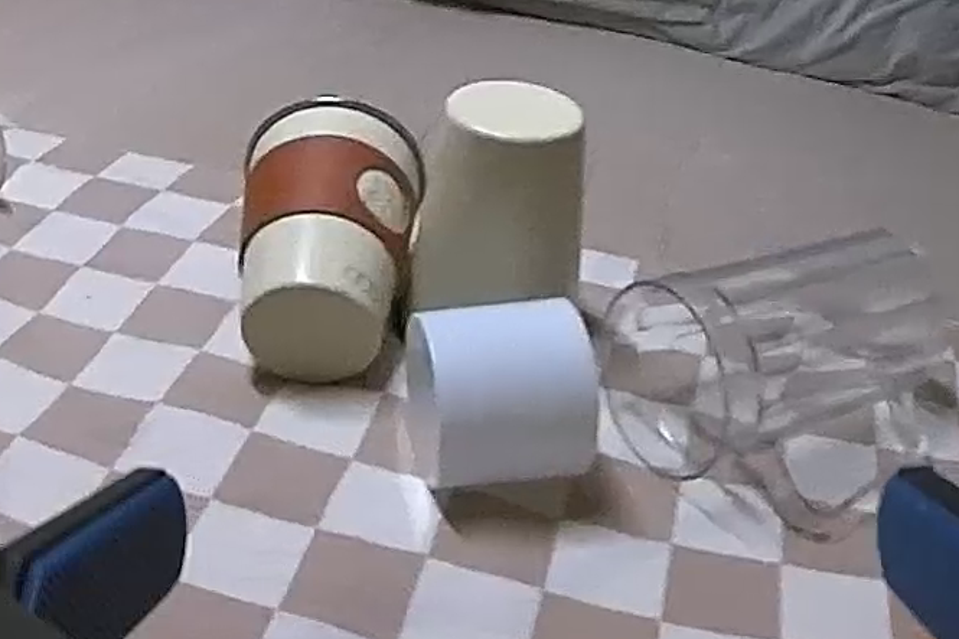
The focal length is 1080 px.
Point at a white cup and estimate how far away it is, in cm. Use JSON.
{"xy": [498, 234], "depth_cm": 42.0}
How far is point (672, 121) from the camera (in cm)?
87.6
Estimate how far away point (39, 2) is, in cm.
88.4
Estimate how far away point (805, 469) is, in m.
0.402
